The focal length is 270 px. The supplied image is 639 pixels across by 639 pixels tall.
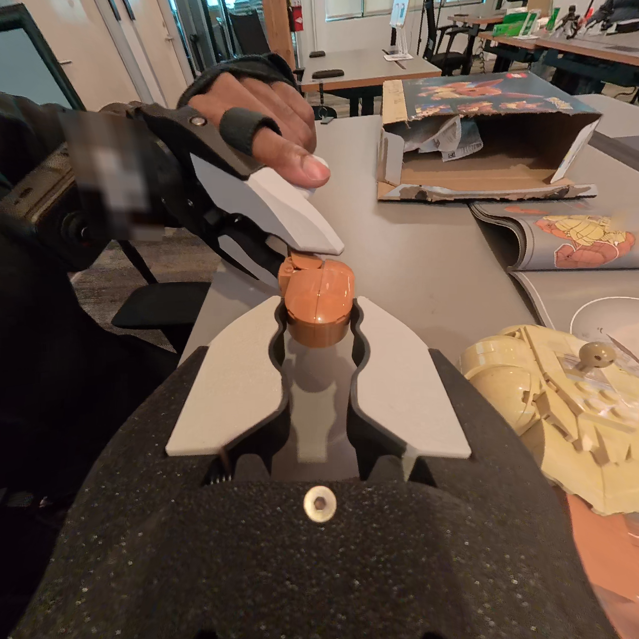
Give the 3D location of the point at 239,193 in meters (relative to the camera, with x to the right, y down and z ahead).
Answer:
(-0.041, -0.065, 0.138)

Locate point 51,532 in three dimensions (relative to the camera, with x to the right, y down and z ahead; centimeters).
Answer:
(-19.1, 15.2, 19.1)

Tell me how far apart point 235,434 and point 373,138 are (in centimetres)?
64.0

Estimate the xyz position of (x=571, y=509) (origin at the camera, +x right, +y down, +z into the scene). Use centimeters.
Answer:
(8.1, 6.1, 8.6)

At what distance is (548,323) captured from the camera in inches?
8.52

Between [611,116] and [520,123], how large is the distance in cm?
21.4

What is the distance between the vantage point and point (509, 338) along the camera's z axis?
0.125m

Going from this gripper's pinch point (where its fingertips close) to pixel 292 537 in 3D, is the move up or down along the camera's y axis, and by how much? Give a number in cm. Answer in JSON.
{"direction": "down", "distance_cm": 4.7}

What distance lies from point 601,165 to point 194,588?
0.619m

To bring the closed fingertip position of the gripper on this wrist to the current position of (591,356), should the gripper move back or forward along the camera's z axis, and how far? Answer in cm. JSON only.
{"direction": "back", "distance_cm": 4.1}

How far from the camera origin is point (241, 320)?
0.349ft

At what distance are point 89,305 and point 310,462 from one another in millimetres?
1810

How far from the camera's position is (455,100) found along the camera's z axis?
0.405m

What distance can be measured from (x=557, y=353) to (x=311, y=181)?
0.462 ft

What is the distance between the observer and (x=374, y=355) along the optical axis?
0.091 metres

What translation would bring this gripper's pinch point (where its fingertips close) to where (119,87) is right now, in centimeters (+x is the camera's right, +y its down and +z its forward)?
(-174.2, -201.3, 218.9)

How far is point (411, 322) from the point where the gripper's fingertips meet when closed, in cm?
12.5

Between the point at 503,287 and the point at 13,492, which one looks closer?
the point at 13,492

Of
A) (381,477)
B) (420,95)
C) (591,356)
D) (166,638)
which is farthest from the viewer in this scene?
(420,95)

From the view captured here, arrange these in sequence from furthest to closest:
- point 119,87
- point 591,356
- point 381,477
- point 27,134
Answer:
1. point 119,87
2. point 27,134
3. point 591,356
4. point 381,477

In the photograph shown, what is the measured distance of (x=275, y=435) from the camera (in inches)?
2.84

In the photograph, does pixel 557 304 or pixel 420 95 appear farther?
pixel 420 95

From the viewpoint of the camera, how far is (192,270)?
1.605m

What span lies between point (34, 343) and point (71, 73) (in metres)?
2.932

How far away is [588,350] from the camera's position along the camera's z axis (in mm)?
105

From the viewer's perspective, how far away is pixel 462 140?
0.436 metres

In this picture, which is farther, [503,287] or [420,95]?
[420,95]
